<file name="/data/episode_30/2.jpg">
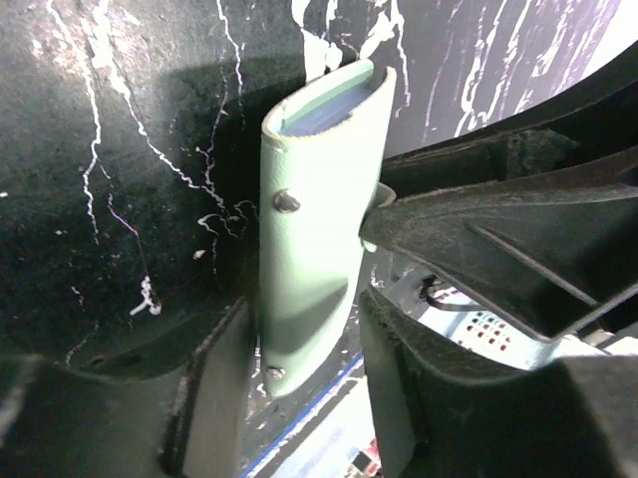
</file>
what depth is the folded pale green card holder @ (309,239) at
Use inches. 4.3 inches
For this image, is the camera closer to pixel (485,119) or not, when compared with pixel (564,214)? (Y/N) N
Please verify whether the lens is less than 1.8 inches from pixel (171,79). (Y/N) N
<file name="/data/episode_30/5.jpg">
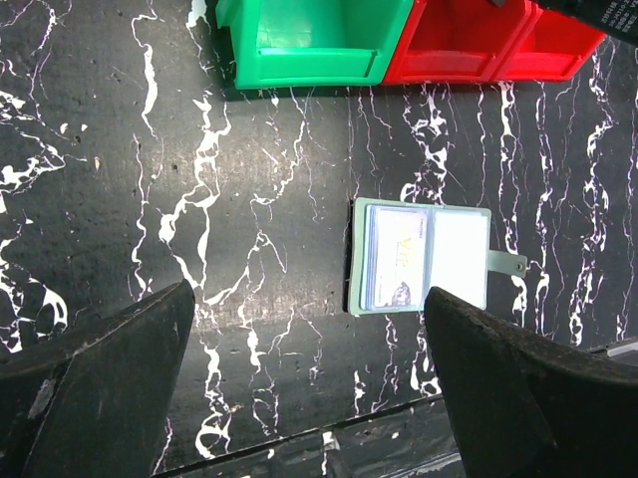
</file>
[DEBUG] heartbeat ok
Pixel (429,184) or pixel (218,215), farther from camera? pixel (429,184)
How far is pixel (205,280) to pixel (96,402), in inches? 8.6 inches
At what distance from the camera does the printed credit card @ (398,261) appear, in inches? 13.9 inches
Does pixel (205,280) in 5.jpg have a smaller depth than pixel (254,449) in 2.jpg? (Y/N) N
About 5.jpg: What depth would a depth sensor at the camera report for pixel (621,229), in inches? 20.3 inches
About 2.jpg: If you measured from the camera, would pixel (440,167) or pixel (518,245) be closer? pixel (518,245)
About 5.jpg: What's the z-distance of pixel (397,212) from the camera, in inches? 13.8 inches
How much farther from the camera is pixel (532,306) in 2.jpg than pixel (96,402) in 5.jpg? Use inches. 2.2 inches
